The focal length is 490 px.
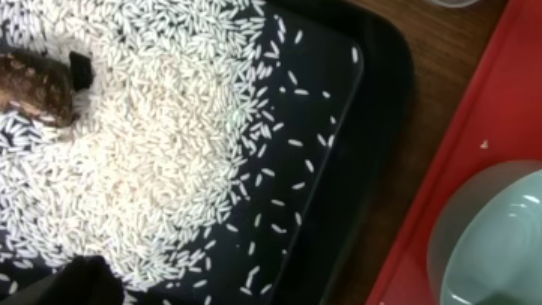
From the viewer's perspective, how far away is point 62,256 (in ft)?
0.796

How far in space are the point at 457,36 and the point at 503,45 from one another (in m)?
0.026

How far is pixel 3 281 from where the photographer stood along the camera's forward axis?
24.4 centimetres

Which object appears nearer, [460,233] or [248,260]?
[460,233]

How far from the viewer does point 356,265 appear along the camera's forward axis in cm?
26.1

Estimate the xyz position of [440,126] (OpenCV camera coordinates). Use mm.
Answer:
(88, -13, 244)

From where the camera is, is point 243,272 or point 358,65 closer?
point 358,65

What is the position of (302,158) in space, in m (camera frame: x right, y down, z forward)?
(0.016, 0.003, 0.239)

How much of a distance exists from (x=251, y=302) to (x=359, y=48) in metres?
0.139

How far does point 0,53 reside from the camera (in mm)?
198

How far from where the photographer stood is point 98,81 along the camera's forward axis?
0.220 metres

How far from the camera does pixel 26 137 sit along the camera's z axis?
0.738 ft

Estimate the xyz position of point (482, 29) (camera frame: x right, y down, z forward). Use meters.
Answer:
(0.108, -0.063, 0.231)

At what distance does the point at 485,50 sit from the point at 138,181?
178mm

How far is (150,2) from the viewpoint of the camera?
0.699 feet

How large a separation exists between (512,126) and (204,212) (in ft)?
0.539

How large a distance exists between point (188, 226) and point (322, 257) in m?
0.065

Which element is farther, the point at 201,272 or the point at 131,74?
the point at 201,272

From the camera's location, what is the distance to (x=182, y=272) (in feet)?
0.823

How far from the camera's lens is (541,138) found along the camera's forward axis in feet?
0.811

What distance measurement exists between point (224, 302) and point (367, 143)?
0.109m
